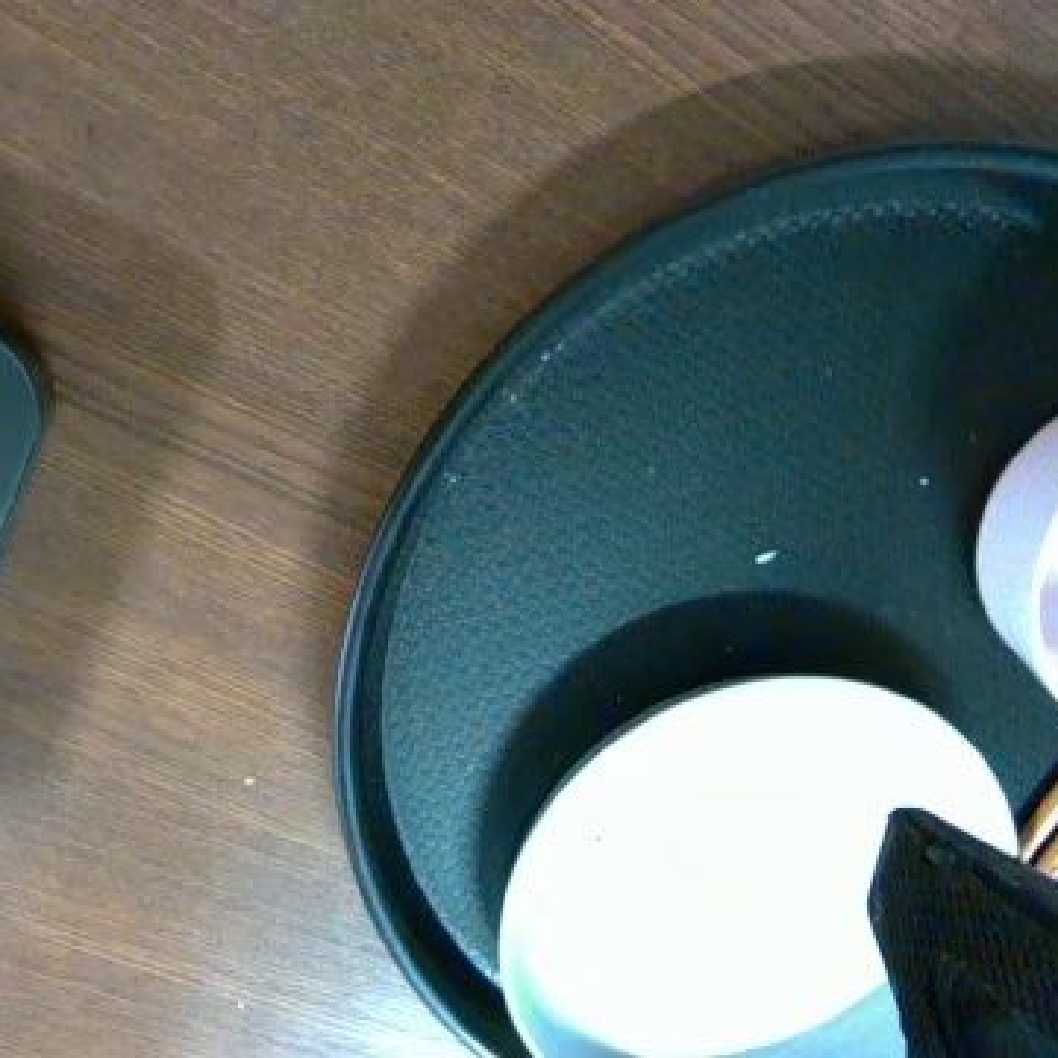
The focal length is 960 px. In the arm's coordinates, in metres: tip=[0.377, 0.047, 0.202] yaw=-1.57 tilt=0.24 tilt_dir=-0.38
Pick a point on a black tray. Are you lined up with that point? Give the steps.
Black tray: at (774, 392)
Spot straight below the gripper: (358, 481)
Gap right in the picture: about 0.133 m
Gap up in the picture: about 0.028 m
Picture right, in the arm's axes = (cos(yaw), sin(yaw)) = (cos(-1.57), sin(-1.57)) = (0.001, -1.000)
Picture up, in the arm's axes = (-sin(yaw), cos(yaw)) = (1.000, 0.001)
Move = gap right * picture right + gap up * picture up = 0.133 * (0.001, -1.000) + 0.028 * (1.000, 0.001) = (0.028, -0.133) m
New position = tip + move = (0.377, 0.047) + (0.028, -0.133) = (0.405, -0.086) m
Distance to move = sqrt(0.028^2 + (-0.133)^2) = 0.136 m
Lined up (within 0.02 m)? 0.136 >= 0.02, so no
